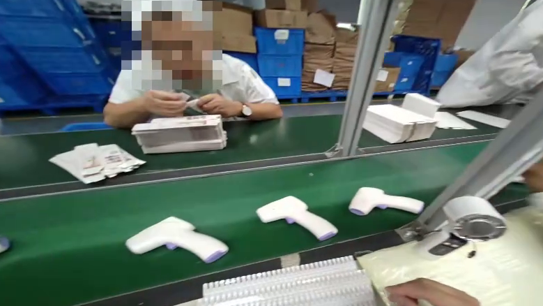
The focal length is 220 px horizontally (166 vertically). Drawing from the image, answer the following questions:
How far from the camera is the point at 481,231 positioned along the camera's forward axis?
19.3 centimetres

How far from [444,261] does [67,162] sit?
2.741 ft

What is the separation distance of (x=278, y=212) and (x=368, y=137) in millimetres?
521

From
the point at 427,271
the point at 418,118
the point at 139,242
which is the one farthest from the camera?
the point at 418,118

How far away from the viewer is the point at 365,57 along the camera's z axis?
1.427 ft

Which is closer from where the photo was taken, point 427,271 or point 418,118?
point 427,271

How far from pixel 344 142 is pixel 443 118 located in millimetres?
633

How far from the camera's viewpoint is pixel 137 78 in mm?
999

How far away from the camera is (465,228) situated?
7.85 inches

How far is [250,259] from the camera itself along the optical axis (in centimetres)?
33.4

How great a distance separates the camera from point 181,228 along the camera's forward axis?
0.373m

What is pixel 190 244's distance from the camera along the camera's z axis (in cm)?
34.6

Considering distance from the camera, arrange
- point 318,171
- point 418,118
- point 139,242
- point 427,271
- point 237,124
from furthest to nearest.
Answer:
point 237,124 > point 418,118 > point 318,171 > point 139,242 > point 427,271

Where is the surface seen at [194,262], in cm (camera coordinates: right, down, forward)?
(-12.2, 23.0, 33.7)

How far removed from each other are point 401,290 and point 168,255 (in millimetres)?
348

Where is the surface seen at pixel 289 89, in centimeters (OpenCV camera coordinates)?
(25.9, -99.2, 292.0)

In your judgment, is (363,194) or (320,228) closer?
(320,228)

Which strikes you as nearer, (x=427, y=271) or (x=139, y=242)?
(x=427, y=271)

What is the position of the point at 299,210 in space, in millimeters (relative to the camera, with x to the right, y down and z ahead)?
(53, 142, 393)

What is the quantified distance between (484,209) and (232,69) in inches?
34.63

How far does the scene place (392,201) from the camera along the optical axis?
0.398 m

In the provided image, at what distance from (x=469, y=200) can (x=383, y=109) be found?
587 mm

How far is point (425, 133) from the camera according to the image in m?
0.673
